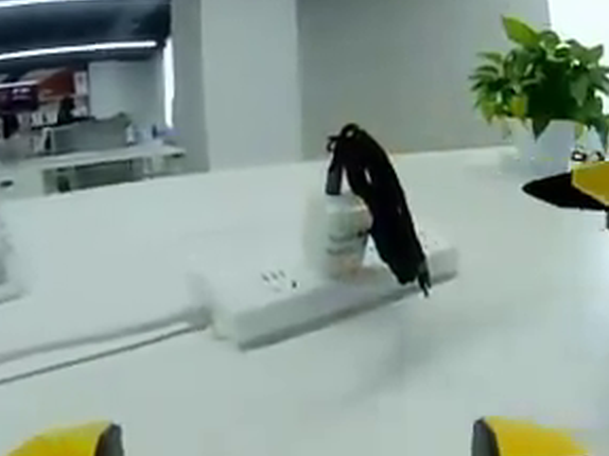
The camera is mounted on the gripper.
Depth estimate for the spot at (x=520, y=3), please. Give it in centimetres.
The depth is 218.7 centimetres.
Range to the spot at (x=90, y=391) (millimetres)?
About 210 millimetres from the camera.
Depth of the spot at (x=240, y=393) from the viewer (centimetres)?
I'd say 21.3 centimetres.
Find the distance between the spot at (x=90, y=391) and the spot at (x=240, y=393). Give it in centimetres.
I get 8.2 centimetres.
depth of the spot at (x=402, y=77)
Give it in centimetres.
It's about 312.2 centimetres away.
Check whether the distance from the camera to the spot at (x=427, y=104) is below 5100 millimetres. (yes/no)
Yes.
